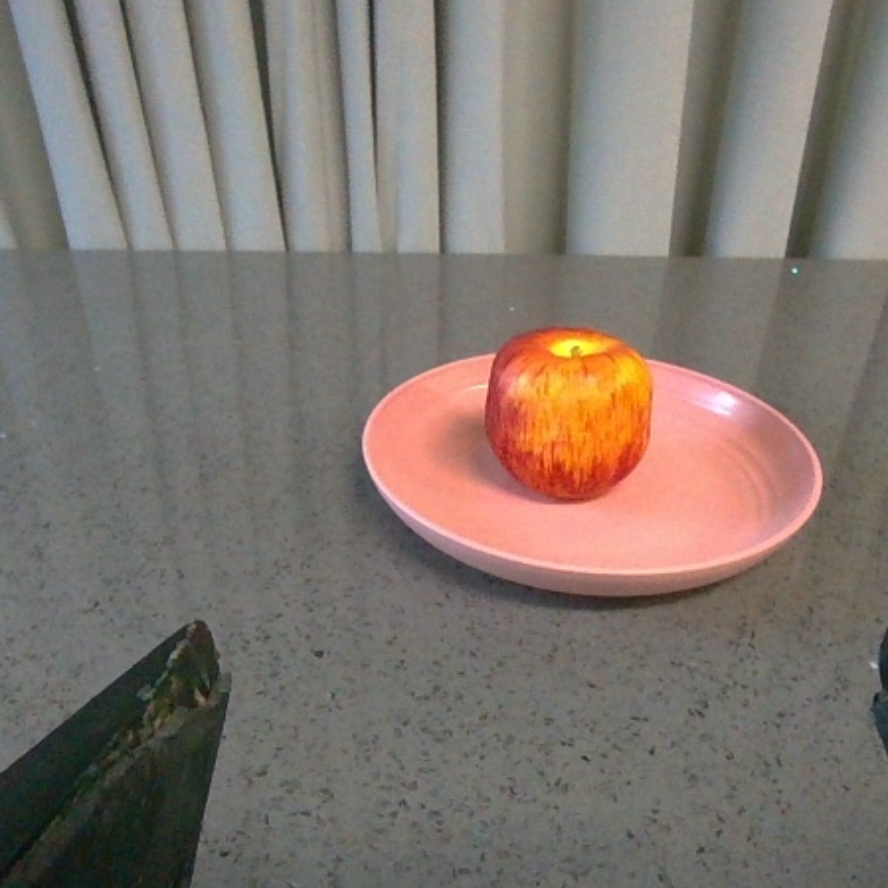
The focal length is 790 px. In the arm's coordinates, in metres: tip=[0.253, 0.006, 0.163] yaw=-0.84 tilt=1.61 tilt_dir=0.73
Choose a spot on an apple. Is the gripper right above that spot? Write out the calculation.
Apple: pixel (568, 414)
Going straight down, the gripper lands: below the picture
Error right in the picture ≈ 0.033 m
Error up in the picture ≈ 0.200 m
Picture right, in the arm's axes = (cos(yaw), sin(yaw)) = (cos(-0.84), sin(-0.84)) = (0.667, -0.745)
Picture up, in the arm's axes = (-sin(yaw), cos(yaw)) = (0.745, 0.667)
Move = error right × picture right + error up × picture up = 0.033 × (0.667, -0.745) + 0.200 × (0.745, 0.667) = (0.171, 0.109) m
New position = tip + move = (0.253, 0.006) + (0.171, 0.109) = (0.424, 0.115) m
Distance to move = √(0.171² + 0.109²) = 0.203 m
Lined up (within 0.02 m)? 0.203 ≥ 0.02, so no
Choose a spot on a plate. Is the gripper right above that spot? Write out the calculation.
Plate: pixel (722, 499)
Going straight down, the gripper lands: below the picture
Error right in the picture ≈ 0.107 m
Error up in the picture ≈ 0.215 m
Picture right, in the arm's axes = (cos(yaw), sin(yaw)) = (cos(-0.84), sin(-0.84)) = (0.667, -0.745)
Picture up, in the arm's axes = (-sin(yaw), cos(yaw)) = (0.745, 0.667)
Move = error right × picture right + error up × picture up = 0.107 × (0.667, -0.745) + 0.215 × (0.745, 0.667) = (0.232, 0.064) m
New position = tip + move = (0.253, 0.006) + (0.232, 0.064) = (0.485, 0.070) m
Distance to move = √(0.232² + 0.064²) = 0.241 m
Lined up (within 0.02 m)? 0.241 ≥ 0.02, so no
